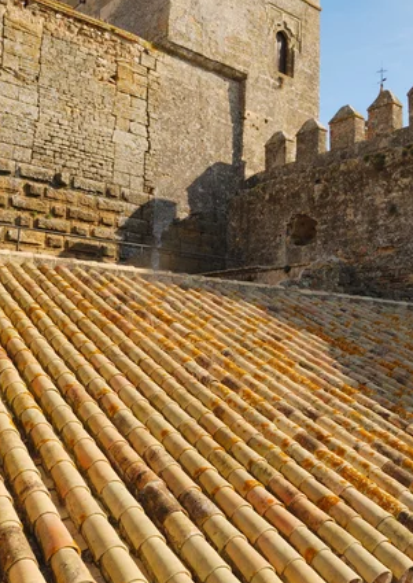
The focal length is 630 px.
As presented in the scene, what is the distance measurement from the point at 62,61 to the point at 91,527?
31.6ft

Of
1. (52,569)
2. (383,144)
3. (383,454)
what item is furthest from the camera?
(383,144)

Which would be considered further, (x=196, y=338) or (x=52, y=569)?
(x=196, y=338)

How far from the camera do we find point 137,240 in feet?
38.2

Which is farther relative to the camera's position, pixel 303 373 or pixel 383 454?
pixel 303 373

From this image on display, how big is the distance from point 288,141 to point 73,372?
943cm

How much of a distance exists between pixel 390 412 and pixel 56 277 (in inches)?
134

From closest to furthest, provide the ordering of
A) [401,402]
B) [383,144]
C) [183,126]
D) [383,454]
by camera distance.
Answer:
[383,454]
[401,402]
[383,144]
[183,126]

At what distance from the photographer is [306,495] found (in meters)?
3.89

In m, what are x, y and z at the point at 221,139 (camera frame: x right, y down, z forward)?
(0.32, -3.26, 13.33)

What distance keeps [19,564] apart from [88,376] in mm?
1914

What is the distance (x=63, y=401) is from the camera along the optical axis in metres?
4.08

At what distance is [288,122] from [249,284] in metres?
7.67

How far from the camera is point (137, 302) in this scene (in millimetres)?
6292

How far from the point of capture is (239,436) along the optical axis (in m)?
4.33

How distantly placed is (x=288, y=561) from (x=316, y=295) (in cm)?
608

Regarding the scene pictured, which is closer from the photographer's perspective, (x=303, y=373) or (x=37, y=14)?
(x=303, y=373)

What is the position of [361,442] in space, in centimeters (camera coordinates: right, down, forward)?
(114, 111, 472)

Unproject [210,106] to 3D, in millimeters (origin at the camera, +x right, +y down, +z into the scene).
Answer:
(87, -3942, 13224)

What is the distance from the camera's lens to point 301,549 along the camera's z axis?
3369 millimetres

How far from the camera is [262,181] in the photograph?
42.5 feet

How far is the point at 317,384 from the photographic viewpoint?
5.66 metres

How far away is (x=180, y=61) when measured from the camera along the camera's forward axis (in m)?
12.7
